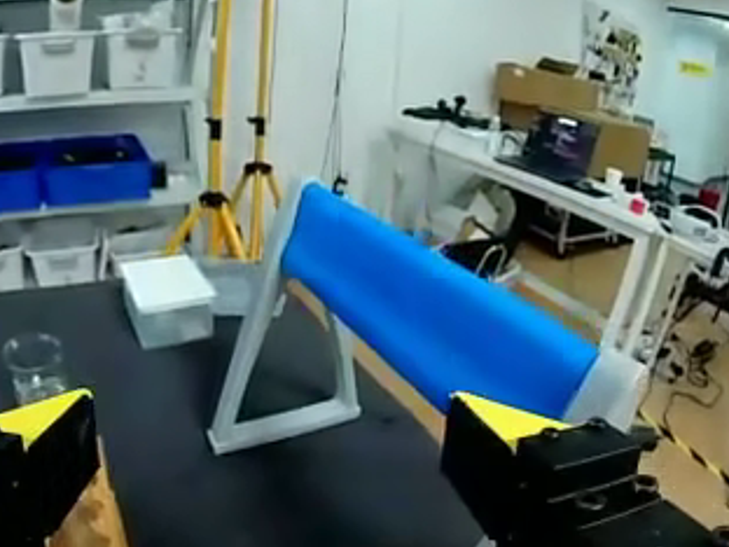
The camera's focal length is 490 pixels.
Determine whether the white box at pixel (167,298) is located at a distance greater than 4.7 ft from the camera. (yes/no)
No

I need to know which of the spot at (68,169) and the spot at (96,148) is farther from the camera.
The spot at (96,148)

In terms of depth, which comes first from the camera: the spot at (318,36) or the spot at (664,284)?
The spot at (318,36)

